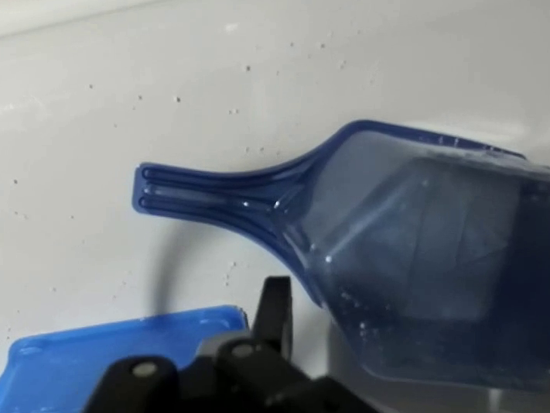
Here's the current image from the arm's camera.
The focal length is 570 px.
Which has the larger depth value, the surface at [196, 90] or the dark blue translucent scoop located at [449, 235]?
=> the surface at [196, 90]
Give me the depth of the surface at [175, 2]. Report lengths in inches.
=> 7.1 inches
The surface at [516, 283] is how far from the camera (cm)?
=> 12.5 centimetres
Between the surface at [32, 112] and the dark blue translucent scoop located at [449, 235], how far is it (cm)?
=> 13.3 centimetres
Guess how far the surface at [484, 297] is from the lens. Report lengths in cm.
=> 12.5 centimetres
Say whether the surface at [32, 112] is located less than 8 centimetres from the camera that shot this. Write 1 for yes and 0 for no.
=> 0
